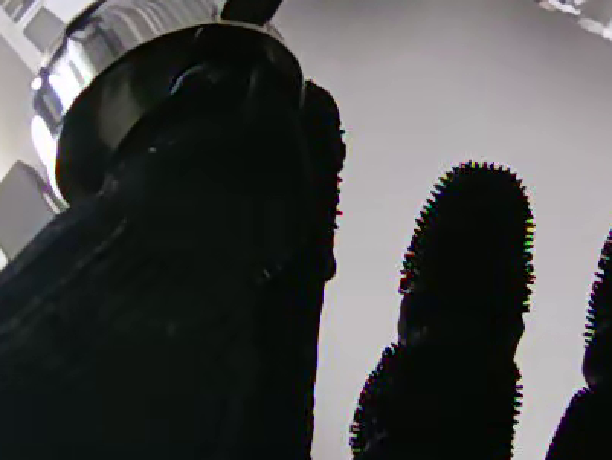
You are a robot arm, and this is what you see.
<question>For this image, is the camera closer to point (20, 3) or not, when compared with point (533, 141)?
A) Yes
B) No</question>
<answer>B</answer>
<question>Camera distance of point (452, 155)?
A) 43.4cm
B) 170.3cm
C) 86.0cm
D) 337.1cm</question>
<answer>A</answer>
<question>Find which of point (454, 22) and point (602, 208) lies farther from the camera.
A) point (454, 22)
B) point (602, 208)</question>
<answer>A</answer>
